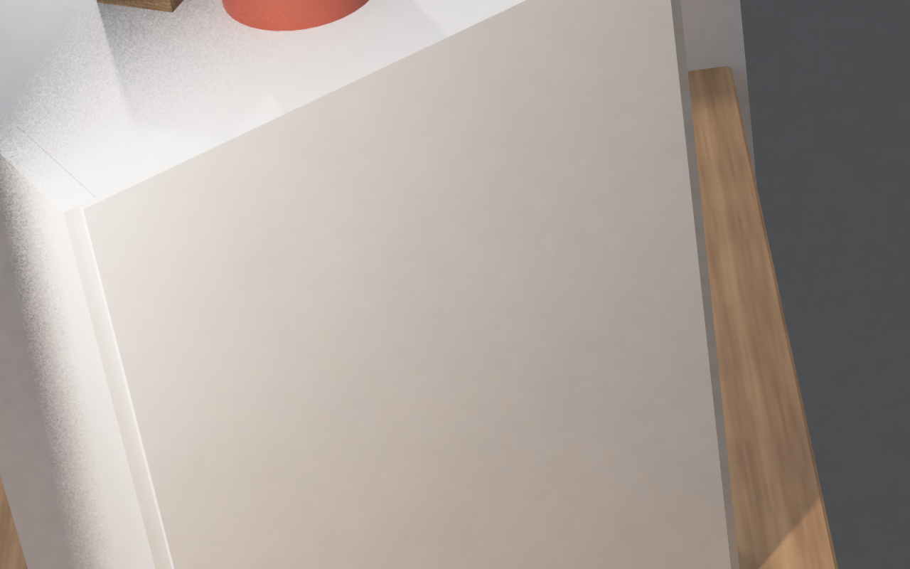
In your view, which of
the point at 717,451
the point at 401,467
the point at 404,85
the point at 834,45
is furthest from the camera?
the point at 834,45

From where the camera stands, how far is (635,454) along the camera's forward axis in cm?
158.7

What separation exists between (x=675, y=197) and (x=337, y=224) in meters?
0.202

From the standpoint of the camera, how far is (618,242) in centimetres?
150.9

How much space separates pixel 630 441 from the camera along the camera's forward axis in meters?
1.580

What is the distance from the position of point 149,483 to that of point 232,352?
0.073 m

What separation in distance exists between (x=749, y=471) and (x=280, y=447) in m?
0.414

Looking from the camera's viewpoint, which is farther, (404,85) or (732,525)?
(732,525)

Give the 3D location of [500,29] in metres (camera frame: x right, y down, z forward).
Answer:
(0.021, -0.117, 1.403)

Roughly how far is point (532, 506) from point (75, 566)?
0.780ft

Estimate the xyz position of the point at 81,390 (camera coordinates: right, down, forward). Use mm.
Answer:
(-173, 49, 1414)

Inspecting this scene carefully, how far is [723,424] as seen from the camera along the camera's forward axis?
1.621 meters

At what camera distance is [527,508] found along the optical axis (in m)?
1.560

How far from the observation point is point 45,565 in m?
1.624

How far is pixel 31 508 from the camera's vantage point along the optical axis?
1.597 meters

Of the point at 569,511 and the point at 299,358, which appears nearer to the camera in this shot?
the point at 299,358

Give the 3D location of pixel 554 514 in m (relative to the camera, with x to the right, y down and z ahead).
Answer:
(0.051, 0.119, 1.573)

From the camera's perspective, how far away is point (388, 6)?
1415 mm

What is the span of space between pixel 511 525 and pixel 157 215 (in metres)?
0.312

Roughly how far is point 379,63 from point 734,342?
547 mm

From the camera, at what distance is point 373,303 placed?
1.435 meters

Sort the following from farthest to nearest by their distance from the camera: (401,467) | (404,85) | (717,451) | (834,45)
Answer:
(834,45) > (717,451) > (401,467) > (404,85)
